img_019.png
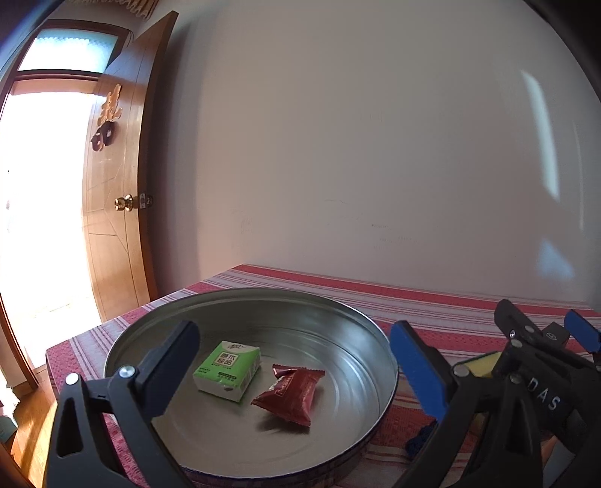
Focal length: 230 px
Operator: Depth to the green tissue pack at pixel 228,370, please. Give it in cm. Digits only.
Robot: 19.7
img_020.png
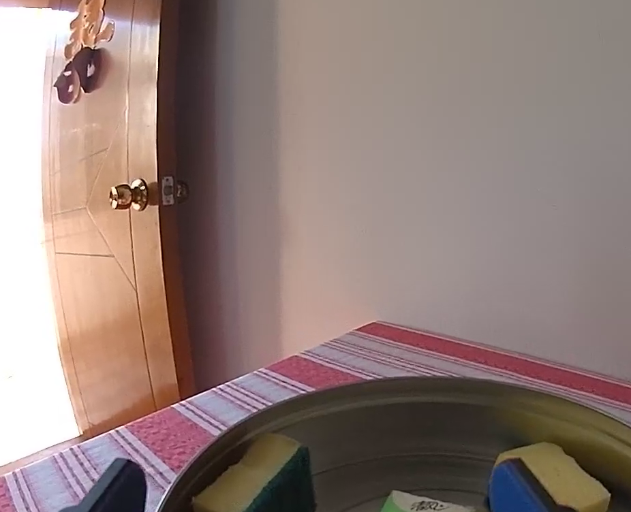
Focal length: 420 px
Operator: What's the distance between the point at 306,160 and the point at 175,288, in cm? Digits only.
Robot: 35.1
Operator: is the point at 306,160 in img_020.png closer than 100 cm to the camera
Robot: yes
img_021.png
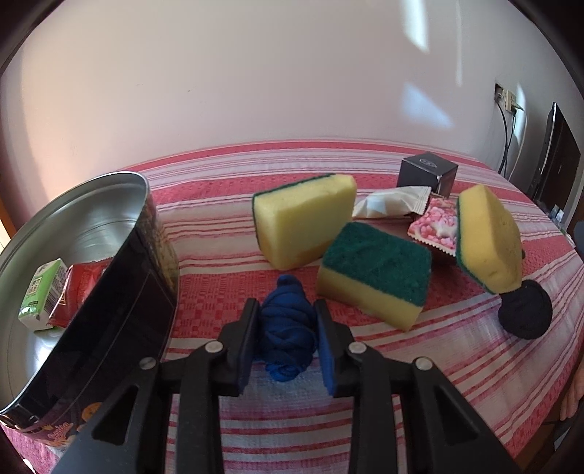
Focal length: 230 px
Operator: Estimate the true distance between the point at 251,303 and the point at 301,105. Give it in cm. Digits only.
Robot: 43.8
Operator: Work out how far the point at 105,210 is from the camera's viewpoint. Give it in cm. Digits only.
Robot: 17.6
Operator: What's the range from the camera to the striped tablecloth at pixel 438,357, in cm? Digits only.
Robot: 9.4
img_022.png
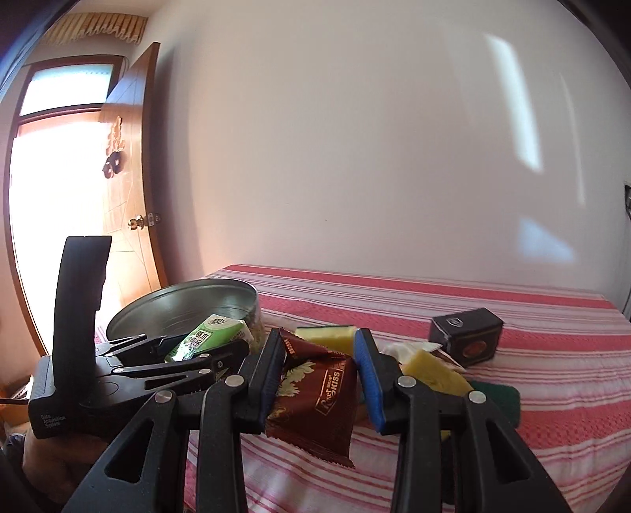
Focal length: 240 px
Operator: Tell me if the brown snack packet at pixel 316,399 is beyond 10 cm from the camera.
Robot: no
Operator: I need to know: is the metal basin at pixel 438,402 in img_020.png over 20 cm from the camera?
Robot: yes
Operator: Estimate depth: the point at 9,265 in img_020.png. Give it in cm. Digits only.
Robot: 176.1
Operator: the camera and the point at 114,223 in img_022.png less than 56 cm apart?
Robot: no
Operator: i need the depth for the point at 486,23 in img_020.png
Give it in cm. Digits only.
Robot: 46.2
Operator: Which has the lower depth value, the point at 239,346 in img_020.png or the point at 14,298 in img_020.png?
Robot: point at 239,346 in img_020.png
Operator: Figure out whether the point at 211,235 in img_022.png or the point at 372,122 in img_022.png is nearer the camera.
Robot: point at 372,122 in img_022.png
